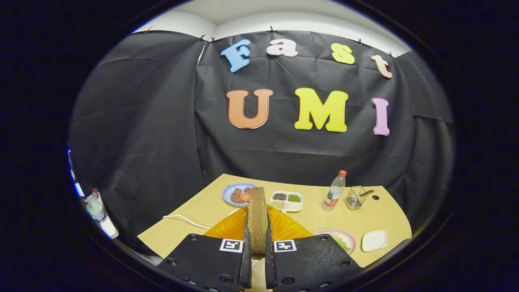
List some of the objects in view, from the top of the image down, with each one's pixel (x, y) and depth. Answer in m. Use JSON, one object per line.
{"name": "yellow letter M", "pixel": [310, 103], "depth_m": 0.760}
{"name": "orange letter U", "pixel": [236, 116], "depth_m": 0.867}
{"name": "plastic bottle", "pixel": [337, 186], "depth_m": 0.461}
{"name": "blue plate", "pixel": [227, 192], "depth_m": 0.627}
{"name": "reddish-brown food piece", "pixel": [234, 197], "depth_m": 0.592}
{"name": "clear glass container", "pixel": [353, 200], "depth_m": 0.462}
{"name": "white divided tray", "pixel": [284, 206], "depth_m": 0.541}

